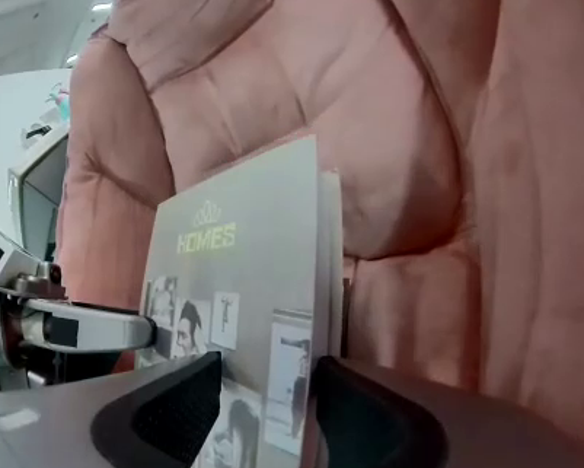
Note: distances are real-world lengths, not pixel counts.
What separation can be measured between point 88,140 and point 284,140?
317mm

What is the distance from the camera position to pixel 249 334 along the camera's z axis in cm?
9.3

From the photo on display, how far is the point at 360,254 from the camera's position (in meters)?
0.20

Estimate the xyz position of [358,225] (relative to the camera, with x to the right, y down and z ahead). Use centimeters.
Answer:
(5.7, -0.8, 18.5)

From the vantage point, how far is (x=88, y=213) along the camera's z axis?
24.6 centimetres

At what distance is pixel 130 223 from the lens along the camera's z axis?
27.8 cm

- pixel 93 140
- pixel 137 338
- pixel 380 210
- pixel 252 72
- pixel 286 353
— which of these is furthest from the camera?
pixel 93 140

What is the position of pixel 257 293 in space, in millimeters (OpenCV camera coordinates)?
(-16, 27, 97)

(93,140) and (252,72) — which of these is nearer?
(252,72)

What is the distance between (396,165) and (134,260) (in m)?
0.33

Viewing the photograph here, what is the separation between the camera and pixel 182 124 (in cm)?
27.9

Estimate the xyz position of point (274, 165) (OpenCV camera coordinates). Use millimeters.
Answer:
(-9, -36, 114)

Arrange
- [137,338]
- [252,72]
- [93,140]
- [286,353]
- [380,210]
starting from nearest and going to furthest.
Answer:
1. [286,353]
2. [137,338]
3. [380,210]
4. [252,72]
5. [93,140]

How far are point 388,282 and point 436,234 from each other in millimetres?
50

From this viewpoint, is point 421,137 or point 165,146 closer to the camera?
point 421,137

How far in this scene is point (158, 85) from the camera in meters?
0.28

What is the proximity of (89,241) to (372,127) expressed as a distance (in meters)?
0.36

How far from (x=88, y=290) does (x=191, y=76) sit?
0.33 metres

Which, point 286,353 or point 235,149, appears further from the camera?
point 235,149

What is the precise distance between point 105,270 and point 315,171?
0.30m

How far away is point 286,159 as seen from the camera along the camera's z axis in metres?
0.11

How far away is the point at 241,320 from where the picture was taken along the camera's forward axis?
0.10 metres

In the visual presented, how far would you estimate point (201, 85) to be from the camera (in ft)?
0.83
